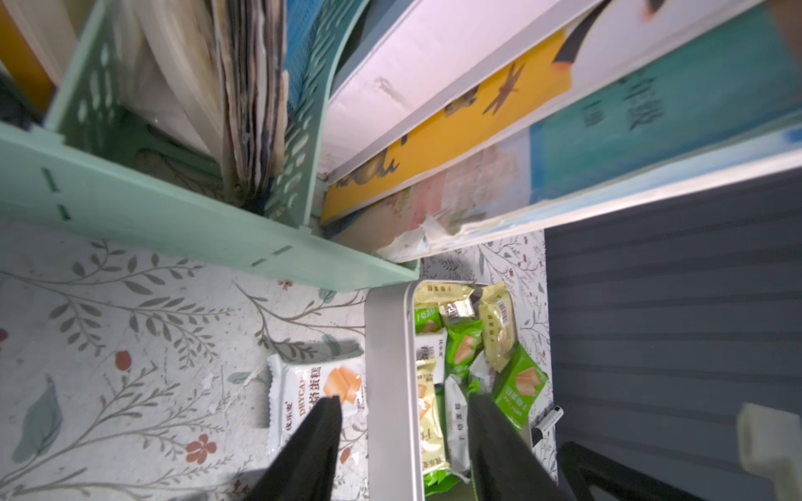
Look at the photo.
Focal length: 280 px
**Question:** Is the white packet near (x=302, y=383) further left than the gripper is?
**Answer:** yes

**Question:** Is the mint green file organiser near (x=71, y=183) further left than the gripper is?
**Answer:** yes

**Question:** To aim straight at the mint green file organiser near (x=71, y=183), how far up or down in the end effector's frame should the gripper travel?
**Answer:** up 64 mm

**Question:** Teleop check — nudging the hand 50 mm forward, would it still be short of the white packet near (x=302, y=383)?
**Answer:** yes

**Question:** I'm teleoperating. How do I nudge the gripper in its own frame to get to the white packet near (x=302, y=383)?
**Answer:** left 67 mm, down 75 mm and forward 70 mm

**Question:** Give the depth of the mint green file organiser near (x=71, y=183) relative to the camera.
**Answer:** 97 mm

